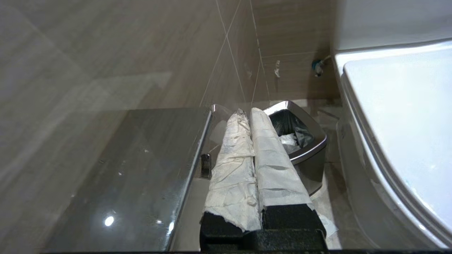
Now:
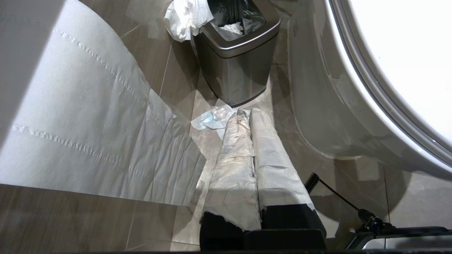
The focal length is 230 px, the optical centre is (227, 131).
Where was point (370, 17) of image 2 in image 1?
[392, 146]
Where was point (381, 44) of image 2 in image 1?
[405, 168]
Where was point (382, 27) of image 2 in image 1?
[404, 154]
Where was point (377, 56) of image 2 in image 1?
[403, 178]
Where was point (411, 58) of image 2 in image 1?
[435, 179]
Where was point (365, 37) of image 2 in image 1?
[391, 163]
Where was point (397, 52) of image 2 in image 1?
[420, 174]
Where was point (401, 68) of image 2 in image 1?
[427, 188]
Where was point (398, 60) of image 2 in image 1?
[423, 181]
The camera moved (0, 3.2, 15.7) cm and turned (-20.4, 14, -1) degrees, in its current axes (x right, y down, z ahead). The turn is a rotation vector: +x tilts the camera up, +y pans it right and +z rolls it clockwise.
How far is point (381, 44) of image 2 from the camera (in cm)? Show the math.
Match in image 1: (405, 168)
Lens distortion: small
With the camera's turn undone = (405, 168) rotated by (20.4, -14, 1) degrees = (329, 88)
Parallax in x = 329 − 381 = -52 px
Pixels from centre = 329 − 227 = 102 px
Depth = (focal length × move right − pixels from centre × move ahead) / parallax = (230 × 0 − 102 × 15.7) / (-52) = (0 − 1601.4) / (-52) = -1601.4 / (-52) = 30.8 cm
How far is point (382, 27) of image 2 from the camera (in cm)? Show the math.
Match in image 1: (404, 154)
Lens distortion: small
With the camera's turn undone = (404, 154) rotated by (20.4, -14, 1) degrees = (330, 75)
Parallax in x = 330 − 382 = -52 px
Pixels from centre = 330 − 227 = 103 px
Depth = (focal length × move right − pixels from centre × move ahead) / parallax = (230 × 0 − 103 × 15.7) / (-52) = (0 − 1617.1) / (-52) = -1617.1 / (-52) = 31.1 cm
